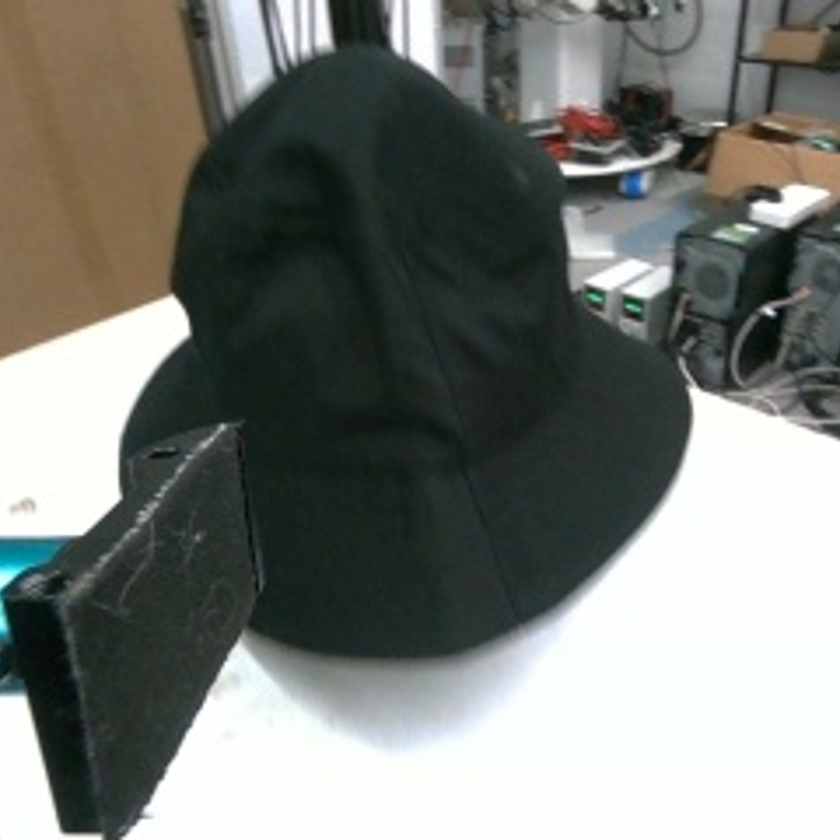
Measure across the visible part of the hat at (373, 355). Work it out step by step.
True size ≈ 21.2 cm
Edges: (213, 139), (555, 600)
Size in pixels = √((555 - 213)² + (600 - 139)²) = 574 px
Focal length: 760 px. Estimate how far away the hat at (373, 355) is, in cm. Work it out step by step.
Distance from the camera = focal length × true size / size in pixels = 760 × 21.2 / 574 = 28.1 cm
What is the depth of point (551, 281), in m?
0.288
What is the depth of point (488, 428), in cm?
27.8
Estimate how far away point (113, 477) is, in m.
0.490
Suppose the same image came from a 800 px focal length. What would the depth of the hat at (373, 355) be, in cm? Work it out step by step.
Distance from the camera = focal length × true size / size in pixels = 800 × 21.2 / 574 = 29.5 cm
